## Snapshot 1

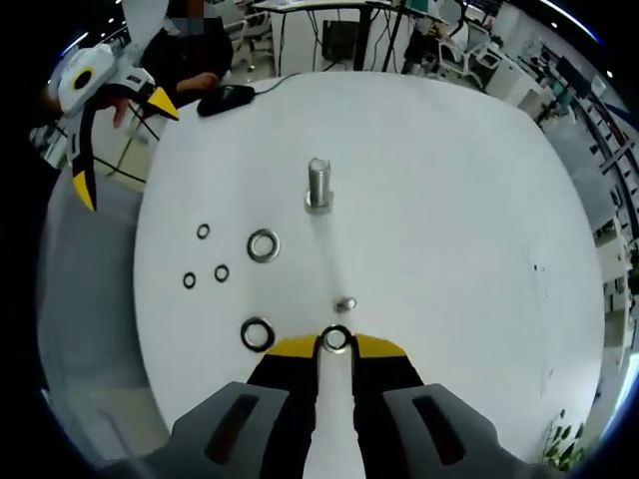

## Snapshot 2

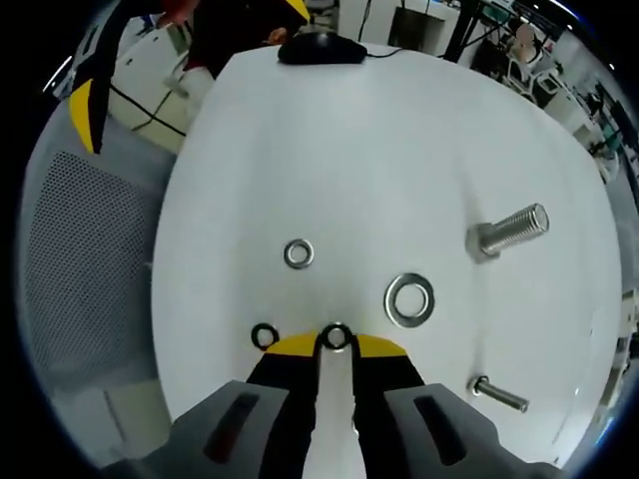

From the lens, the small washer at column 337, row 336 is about 11.9 cm away.
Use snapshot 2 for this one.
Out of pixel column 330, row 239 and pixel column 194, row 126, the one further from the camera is pixel column 194, row 126.
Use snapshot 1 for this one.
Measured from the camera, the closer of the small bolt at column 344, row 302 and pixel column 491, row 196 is the small bolt at column 344, row 302.
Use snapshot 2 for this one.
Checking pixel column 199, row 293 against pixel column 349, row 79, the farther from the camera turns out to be pixel column 349, row 79.
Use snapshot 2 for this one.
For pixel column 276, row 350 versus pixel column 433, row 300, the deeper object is pixel column 433, row 300.
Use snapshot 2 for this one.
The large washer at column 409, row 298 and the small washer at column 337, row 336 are 5.1 cm apart.
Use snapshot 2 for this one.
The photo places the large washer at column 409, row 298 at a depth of 12.4 cm.
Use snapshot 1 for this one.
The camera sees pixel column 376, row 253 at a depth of 21.1 cm.
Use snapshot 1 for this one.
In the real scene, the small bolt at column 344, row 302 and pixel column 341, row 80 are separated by 39.0 cm, point to point.
